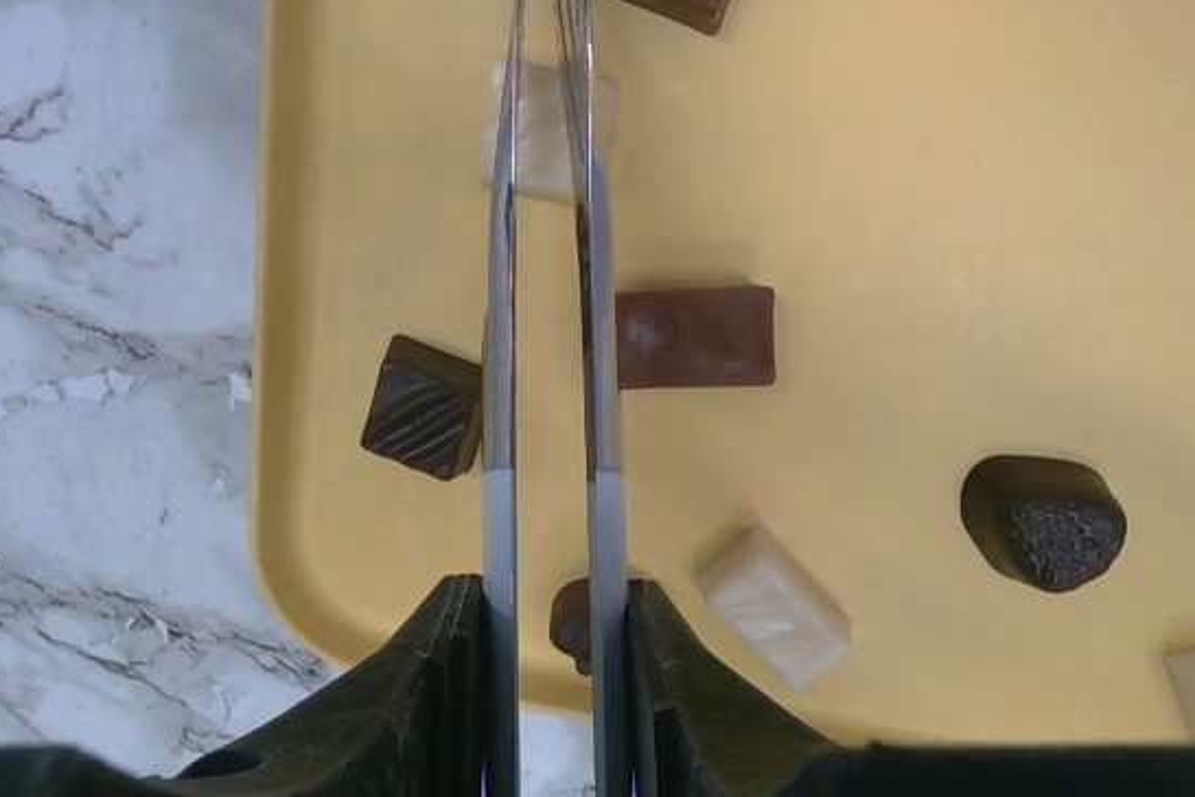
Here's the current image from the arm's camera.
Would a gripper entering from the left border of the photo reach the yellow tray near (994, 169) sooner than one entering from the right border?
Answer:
no
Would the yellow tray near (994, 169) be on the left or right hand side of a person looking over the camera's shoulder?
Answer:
right
